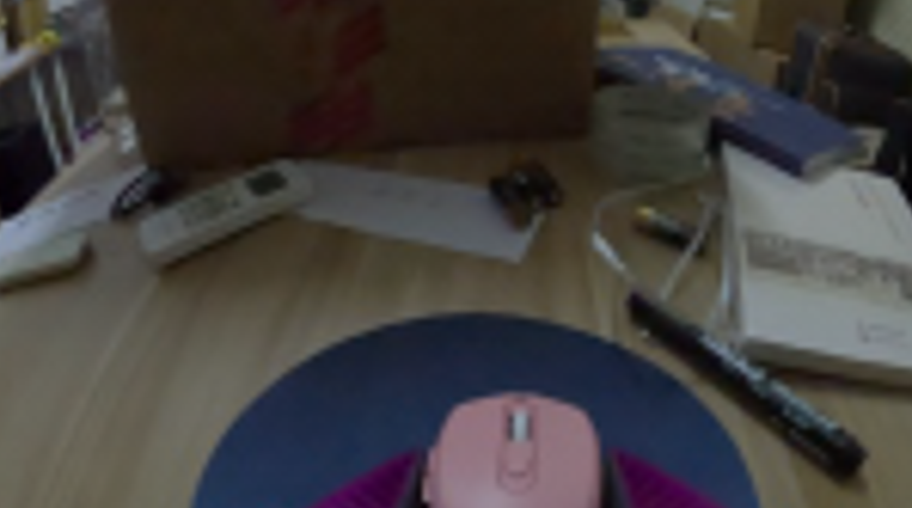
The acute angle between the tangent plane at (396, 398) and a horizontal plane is 1°.
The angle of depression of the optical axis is 37°.
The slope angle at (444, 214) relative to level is 1°.
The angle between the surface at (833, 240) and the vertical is 89°.
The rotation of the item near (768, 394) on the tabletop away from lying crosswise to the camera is 57°.
